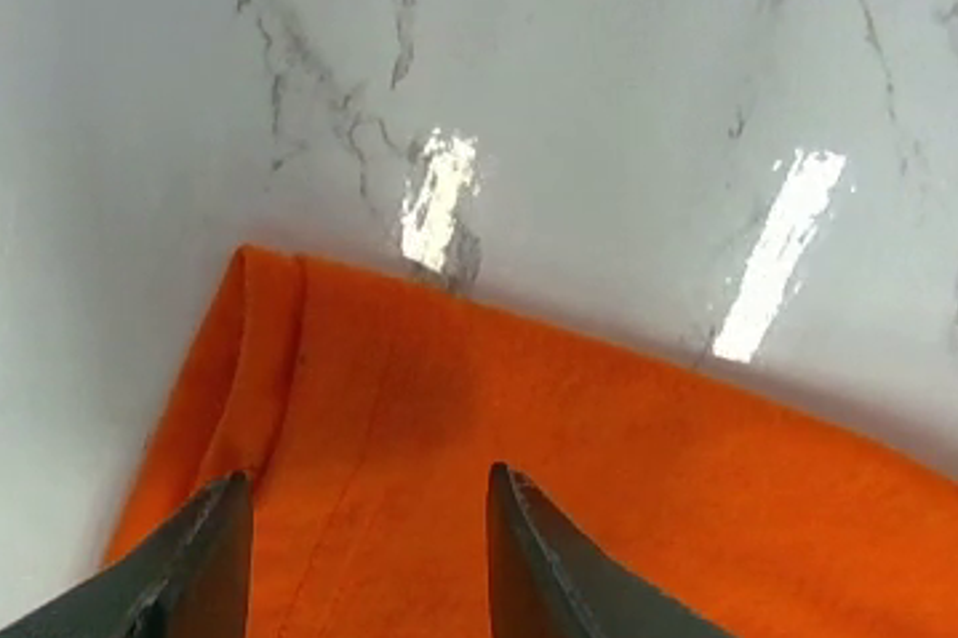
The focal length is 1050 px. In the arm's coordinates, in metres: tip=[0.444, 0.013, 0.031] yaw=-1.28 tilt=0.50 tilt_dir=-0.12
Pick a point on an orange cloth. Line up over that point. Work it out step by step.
Orange cloth: at (369, 396)
Where the gripper would land: (346, 454)
Error right in the image ≈ 0.004 m
Error up in the image ≈ 0.009 m
Image right, in the arm's axes = (cos(yaw), sin(yaw)) = (cos(-1.28), sin(-1.28)) = (0.287, -0.958)
Image up, in the arm's axes = (-sin(yaw), cos(yaw)) = (0.958, 0.287)
Move = error right * image right + error up * image up = 0.004 * (0.287, -0.958) + 0.009 * (0.958, 0.287) = (0.010, -0.001) m
New position = tip + move = (0.444, 0.013) + (0.010, -0.001) = (0.454, 0.012) m
Distance to move = sqrt(0.010^2 + (-0.001)^2) = 0.010 m
Lined up before moving (within 0.02 m)? 0.010 < 0.02, so yes
